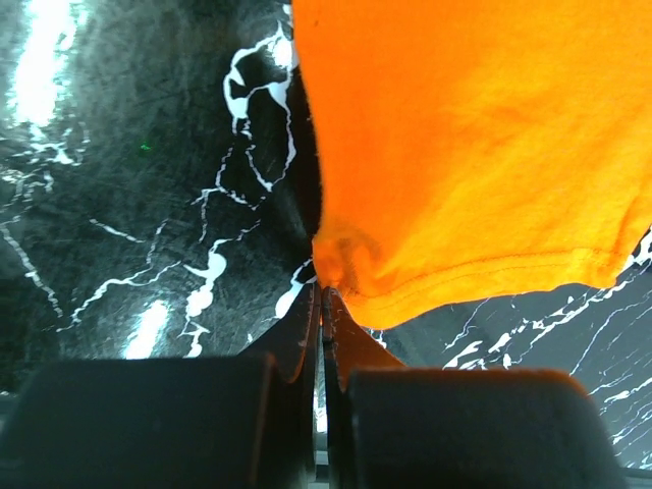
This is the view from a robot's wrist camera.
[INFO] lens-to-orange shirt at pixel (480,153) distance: 13.3 cm.
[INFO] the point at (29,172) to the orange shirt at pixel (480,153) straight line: 13.5 cm.
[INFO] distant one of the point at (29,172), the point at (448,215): The point at (448,215).
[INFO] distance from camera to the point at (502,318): 19.9 cm.
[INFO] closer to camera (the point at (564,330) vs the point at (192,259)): The point at (192,259).
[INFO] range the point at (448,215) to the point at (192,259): 9.2 cm.
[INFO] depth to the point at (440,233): 14.8 cm.
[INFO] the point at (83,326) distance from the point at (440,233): 13.2 cm.
